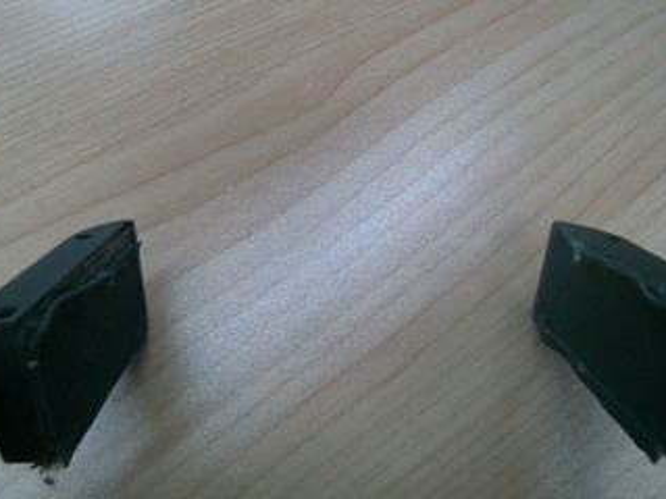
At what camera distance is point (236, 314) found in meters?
0.128

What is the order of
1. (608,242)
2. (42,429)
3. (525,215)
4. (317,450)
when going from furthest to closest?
(525,215) > (317,450) > (608,242) > (42,429)

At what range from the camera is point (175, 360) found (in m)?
0.123

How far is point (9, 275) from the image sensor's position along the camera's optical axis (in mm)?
130

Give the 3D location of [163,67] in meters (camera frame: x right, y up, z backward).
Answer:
(-0.060, 0.065, -0.157)

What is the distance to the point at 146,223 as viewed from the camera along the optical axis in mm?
137

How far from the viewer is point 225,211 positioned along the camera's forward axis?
0.139m

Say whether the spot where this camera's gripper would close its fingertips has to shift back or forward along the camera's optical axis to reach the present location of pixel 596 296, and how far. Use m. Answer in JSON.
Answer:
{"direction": "back", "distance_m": 0.029}

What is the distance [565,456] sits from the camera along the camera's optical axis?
12.0 cm

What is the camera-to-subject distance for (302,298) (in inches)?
5.15

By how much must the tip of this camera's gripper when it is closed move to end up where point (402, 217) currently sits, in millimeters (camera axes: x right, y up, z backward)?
(17, 18, -27)

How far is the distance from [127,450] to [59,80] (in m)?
0.126

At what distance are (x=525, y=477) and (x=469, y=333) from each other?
0.038 metres

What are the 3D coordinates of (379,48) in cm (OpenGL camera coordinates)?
(1.7, 7.3, -16.4)

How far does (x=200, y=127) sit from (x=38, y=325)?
9.9cm

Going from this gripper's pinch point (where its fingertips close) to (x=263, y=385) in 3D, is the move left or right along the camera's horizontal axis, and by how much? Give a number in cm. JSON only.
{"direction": "left", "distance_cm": 2.3}

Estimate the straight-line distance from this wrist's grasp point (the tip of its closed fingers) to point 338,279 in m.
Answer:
0.020

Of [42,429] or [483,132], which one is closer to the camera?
[42,429]

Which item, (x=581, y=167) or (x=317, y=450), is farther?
(x=581, y=167)

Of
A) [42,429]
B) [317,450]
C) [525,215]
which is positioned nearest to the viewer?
[42,429]

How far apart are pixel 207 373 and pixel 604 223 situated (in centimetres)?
12.8

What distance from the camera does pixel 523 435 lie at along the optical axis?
0.398 feet

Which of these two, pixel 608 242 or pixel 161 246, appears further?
pixel 161 246

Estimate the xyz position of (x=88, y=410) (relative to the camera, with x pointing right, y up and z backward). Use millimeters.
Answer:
(-43, -28, -77)

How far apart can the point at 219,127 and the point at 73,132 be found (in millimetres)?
49

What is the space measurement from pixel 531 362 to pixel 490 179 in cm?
5.8

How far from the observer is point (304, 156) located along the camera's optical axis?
0.147 metres
